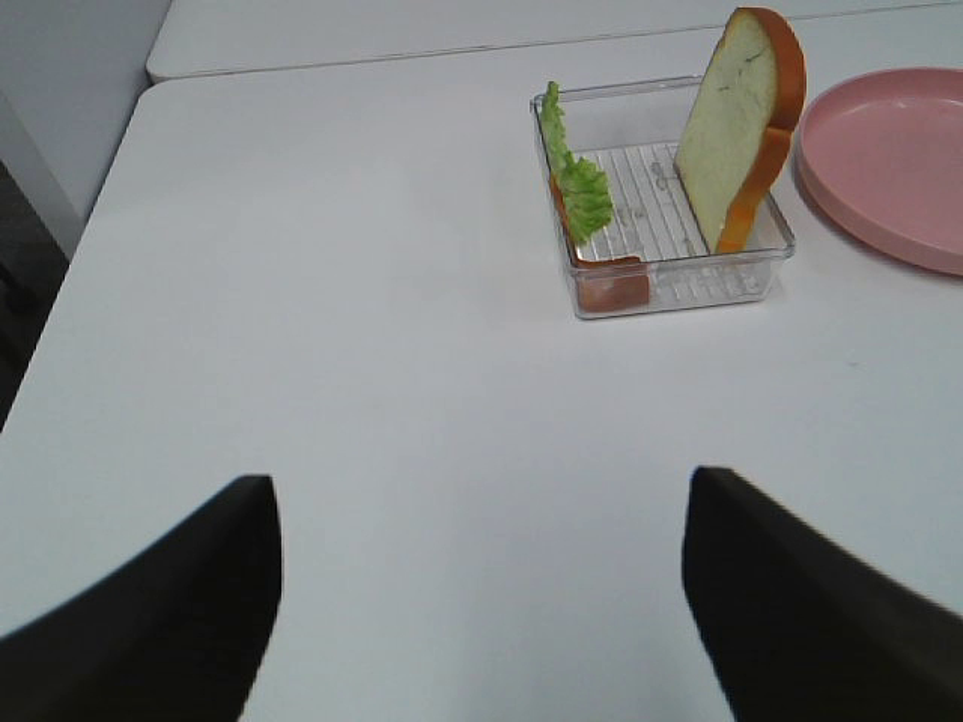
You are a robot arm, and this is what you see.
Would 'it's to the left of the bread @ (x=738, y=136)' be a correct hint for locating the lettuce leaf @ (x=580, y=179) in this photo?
yes
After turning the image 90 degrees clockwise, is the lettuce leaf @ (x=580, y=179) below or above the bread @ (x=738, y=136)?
above
